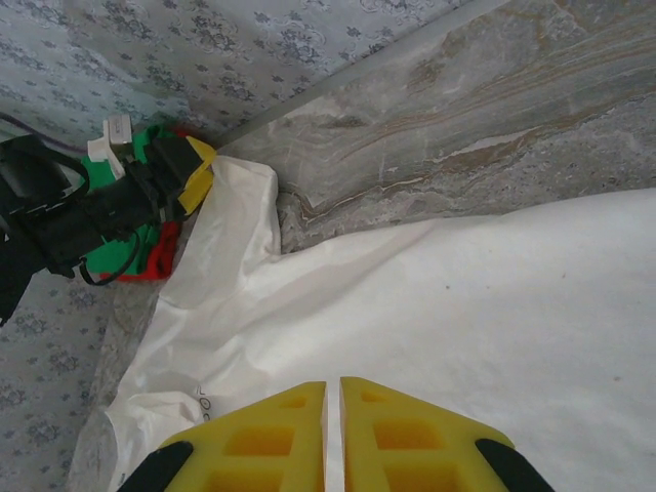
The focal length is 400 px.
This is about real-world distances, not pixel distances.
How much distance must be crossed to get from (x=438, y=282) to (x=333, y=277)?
98mm

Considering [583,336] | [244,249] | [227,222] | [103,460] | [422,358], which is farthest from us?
[103,460]

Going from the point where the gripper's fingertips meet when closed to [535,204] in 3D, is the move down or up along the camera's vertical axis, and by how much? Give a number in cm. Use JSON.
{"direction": "up", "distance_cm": 5.9}

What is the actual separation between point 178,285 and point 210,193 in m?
0.125

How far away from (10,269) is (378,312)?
0.325 meters

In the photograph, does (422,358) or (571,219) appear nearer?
(571,219)

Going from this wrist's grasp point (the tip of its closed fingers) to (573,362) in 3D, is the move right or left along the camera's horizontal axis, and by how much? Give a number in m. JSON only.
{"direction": "right", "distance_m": 0.117}

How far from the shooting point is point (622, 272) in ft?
0.617

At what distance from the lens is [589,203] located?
195mm

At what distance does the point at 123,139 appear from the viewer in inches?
17.87

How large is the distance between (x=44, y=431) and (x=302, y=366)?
0.614 m

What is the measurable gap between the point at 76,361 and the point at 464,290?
29.04 inches

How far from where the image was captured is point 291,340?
32.0 cm

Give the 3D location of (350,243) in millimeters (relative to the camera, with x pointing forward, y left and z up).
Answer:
(309, -16, 2)

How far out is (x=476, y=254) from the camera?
0.756 ft

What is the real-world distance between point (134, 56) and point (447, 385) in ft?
1.533

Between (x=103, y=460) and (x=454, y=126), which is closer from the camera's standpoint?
(x=454, y=126)

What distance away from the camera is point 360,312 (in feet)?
0.934

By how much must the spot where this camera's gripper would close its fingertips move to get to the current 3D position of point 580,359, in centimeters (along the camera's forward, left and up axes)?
(9.7, -12.0, -1.9)

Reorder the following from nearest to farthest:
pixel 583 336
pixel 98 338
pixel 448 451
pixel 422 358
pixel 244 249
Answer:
pixel 448 451 < pixel 583 336 < pixel 422 358 < pixel 244 249 < pixel 98 338

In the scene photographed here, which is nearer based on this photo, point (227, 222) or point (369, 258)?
point (369, 258)

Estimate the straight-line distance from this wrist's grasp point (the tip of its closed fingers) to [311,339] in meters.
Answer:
0.222

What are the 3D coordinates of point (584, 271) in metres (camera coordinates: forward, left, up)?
(0.200, -0.128, -0.012)

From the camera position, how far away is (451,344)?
23.8cm

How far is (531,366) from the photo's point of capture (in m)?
0.205

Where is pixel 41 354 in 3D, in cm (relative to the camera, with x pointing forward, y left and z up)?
(67.8, 49.3, -18.4)

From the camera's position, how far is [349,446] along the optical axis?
0.063m
